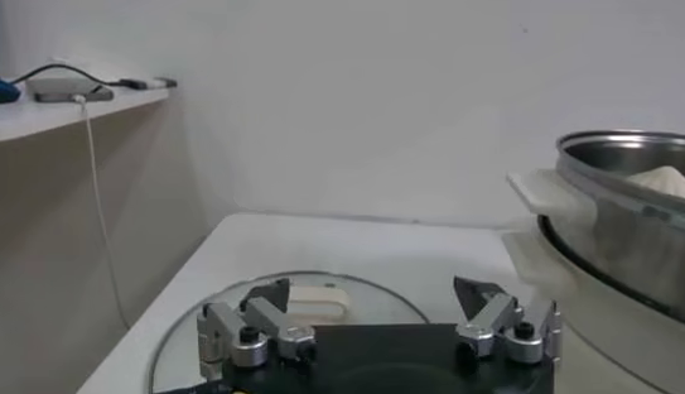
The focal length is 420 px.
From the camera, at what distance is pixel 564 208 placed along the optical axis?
0.294m

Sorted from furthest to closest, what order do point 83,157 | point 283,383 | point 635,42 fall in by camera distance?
point 83,157 → point 635,42 → point 283,383

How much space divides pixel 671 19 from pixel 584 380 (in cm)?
56.7

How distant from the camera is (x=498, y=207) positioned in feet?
2.333

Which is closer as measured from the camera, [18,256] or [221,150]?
[221,150]

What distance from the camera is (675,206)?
0.236 meters

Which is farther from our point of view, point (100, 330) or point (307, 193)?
point (100, 330)

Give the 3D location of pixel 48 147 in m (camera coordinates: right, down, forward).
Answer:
(-0.515, -0.087, 0.730)

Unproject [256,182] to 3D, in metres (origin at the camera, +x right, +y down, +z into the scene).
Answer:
(-0.150, -0.026, 0.732)

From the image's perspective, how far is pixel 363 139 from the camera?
0.691m

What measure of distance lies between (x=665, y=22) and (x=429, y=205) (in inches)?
17.39

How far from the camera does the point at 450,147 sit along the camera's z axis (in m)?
0.682

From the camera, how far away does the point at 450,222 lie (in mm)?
728

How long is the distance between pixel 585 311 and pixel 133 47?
2.360ft

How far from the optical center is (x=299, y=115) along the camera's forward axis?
68.7cm

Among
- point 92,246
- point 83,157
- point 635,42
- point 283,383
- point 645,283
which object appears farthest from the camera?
point 92,246

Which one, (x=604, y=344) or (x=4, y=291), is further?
(x=4, y=291)

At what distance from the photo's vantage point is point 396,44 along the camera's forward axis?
0.636m

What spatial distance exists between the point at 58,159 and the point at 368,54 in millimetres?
573

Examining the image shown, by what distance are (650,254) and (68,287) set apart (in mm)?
945

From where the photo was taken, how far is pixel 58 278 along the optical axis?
2.704 feet

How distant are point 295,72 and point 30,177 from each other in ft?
1.712

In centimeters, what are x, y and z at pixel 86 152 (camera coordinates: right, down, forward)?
(-44.8, -7.8, 72.9)
